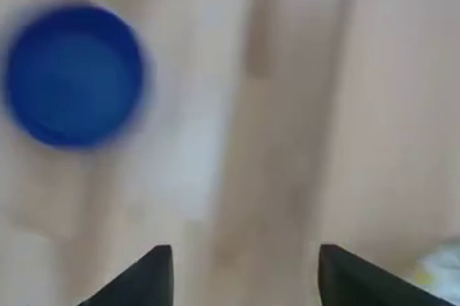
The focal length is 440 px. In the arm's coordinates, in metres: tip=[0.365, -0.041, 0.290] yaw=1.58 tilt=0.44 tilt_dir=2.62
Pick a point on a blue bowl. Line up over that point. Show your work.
Blue bowl: at (74, 68)
Where the gripper would land: (139, 209)
Error right in the picture ≈ -0.058 m
Error up in the picture ≈ 0.125 m
Picture right, in the arm's axes = (cos(yaw), sin(yaw)) = (cos(1.58), sin(1.58)) = (-0.009, 1.000)
Picture up, in the arm's axes = (-sin(yaw), cos(yaw)) = (-1.000, -0.009)
Move = error right × picture right + error up × picture up = -0.058 × (-0.009, 1.000) + 0.125 × (-1.000, -0.009) = (-0.124, -0.059) m
New position = tip + move = (0.365, -0.041) + (-0.124, -0.059) = (0.241, -0.100) m
Distance to move = √((-0.124)² + (-0.059)²) = 0.137 m
Already lined up (within 0.02 m)? 0.137 ≥ 0.02, so no
